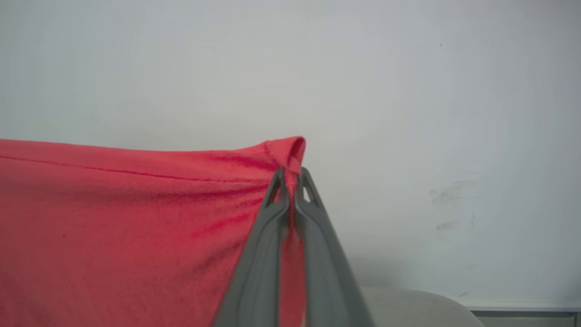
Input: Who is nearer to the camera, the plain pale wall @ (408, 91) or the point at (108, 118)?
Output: The plain pale wall @ (408, 91)
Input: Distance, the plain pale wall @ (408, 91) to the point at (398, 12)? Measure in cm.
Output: About 12.0 centimeters
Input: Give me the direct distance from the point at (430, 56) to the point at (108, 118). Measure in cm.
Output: About 60.0 centimeters
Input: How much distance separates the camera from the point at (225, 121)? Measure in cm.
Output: About 42.0 centimeters
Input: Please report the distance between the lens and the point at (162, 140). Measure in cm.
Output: About 44.9 centimeters
